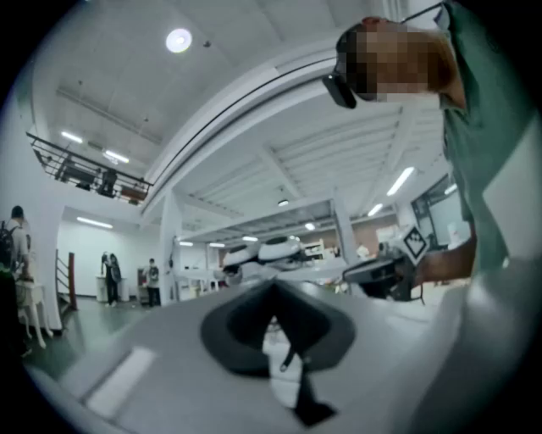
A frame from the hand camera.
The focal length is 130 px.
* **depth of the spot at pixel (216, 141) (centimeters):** 125.5
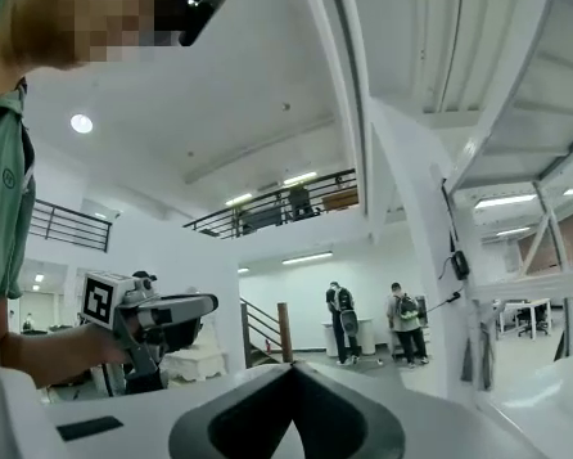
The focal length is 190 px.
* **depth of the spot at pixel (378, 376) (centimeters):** 211.9
